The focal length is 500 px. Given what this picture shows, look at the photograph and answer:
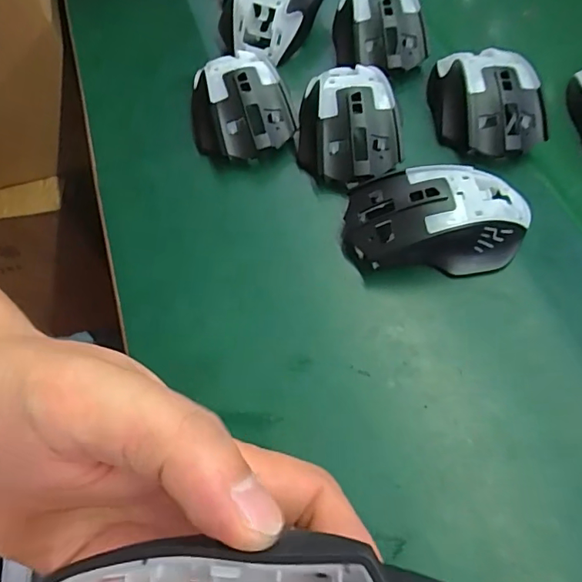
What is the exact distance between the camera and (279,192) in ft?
1.173

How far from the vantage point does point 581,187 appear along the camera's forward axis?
0.355 metres

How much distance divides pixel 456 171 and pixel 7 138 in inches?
20.46

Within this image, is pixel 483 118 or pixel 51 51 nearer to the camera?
pixel 483 118

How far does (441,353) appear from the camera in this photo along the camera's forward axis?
11.38 inches

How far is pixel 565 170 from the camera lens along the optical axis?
361mm

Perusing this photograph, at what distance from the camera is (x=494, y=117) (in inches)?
13.37

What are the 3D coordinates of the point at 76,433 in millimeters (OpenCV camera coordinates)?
(-55, 37, 128)

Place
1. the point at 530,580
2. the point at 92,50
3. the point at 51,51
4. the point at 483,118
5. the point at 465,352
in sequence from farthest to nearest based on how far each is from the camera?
the point at 51,51 → the point at 92,50 → the point at 483,118 → the point at 465,352 → the point at 530,580

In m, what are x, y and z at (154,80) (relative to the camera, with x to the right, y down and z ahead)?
(-0.116, -0.178, 0.422)

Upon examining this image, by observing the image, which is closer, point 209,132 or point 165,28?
point 209,132

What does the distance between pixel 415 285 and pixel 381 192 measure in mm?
64

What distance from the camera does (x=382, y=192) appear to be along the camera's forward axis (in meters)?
0.318

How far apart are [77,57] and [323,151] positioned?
9.89 inches

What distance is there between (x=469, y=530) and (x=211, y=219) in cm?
24.8

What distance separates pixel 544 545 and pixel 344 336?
14.3 centimetres

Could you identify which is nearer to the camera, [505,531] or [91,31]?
[505,531]

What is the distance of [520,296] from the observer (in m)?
0.305

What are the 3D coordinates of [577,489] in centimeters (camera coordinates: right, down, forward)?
(14.3, 9.9, 24.9)

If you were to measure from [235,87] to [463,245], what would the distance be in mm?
194

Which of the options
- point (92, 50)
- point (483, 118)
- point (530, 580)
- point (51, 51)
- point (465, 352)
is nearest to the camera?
point (530, 580)

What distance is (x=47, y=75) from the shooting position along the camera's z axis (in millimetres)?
539

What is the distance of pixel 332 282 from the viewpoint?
1.049 ft
